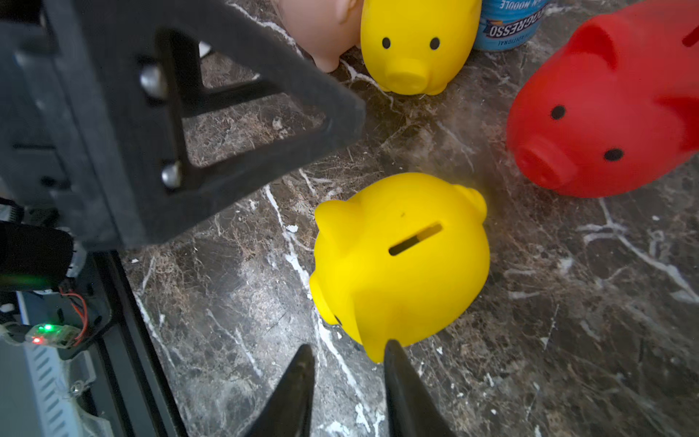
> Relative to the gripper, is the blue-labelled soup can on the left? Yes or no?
no
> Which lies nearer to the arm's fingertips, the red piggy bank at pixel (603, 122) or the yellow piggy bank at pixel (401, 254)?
yellow piggy bank
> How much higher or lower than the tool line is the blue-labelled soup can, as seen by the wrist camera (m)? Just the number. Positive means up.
0.138
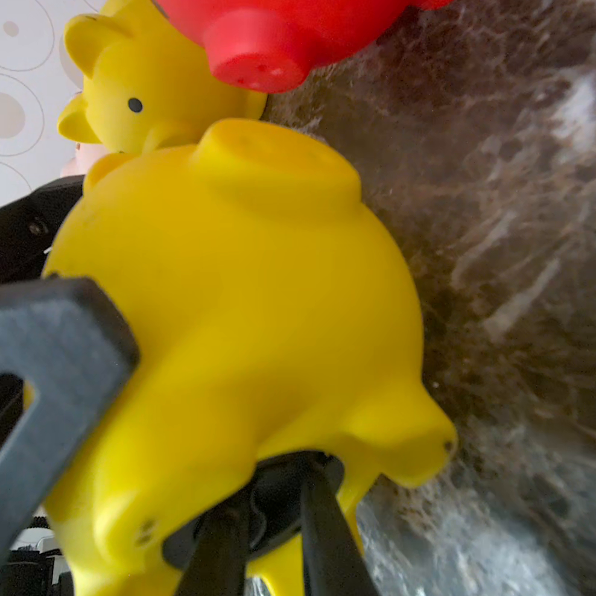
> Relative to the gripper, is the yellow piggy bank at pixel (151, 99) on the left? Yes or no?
yes
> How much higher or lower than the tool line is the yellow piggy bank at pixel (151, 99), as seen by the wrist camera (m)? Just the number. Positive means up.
0.064
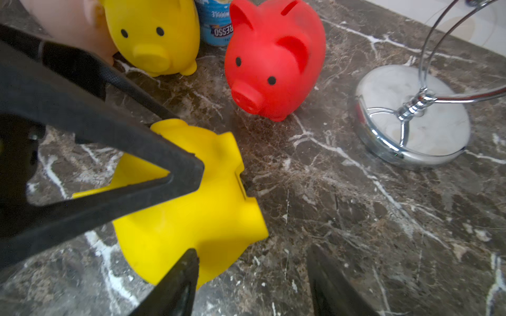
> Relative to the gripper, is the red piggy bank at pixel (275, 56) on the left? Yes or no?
no
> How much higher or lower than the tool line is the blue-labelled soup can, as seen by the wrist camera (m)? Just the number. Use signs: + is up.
0.129
